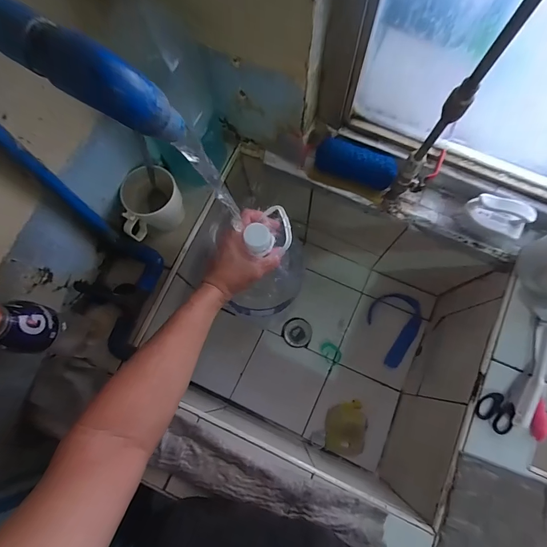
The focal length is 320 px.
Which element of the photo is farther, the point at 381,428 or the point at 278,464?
the point at 381,428

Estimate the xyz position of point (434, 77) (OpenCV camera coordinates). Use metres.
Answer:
(0.246, -0.294, 0.508)

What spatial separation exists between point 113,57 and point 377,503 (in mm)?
581

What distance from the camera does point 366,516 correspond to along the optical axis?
443 mm

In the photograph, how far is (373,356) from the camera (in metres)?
0.81

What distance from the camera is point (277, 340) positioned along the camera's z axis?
2.744 feet

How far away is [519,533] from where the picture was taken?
16.57 inches

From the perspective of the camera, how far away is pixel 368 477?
0.68 meters

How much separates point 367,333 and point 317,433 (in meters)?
0.29

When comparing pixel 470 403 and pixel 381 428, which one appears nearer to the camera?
pixel 470 403

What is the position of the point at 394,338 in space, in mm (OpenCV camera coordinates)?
(319, 175, 816)

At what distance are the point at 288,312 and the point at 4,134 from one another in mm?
645

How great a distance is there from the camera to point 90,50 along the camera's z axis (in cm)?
15.1

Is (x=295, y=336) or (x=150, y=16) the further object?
(x=295, y=336)

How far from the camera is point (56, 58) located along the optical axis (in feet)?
0.49

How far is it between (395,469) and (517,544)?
0.26m

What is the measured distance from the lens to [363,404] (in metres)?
0.77

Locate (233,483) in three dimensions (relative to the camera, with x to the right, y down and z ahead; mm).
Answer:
(-59, 318, 458)

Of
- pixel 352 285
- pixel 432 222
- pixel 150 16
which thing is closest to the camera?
pixel 150 16

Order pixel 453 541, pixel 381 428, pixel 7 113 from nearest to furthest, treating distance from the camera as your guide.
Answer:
pixel 7 113 < pixel 453 541 < pixel 381 428

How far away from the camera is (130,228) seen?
0.53m

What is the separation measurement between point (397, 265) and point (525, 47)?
1.557ft

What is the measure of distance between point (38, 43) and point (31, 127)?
0.29 m
